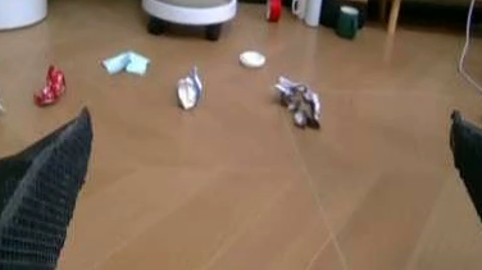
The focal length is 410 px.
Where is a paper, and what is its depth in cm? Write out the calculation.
Pixel: (128, 60)
Edges: (103, 61), (149, 63)
Size in the image = √((149 − 103)² + (63 − 61)²) = 46 px
Actual size ≈ 15.7 cm
Distance = focal length × actual size ÷ size in the image = 410 × 15.7 ÷ 46 = 139.9 cm
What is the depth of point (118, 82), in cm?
131.5
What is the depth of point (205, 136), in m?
1.120
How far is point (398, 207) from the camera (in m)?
0.956
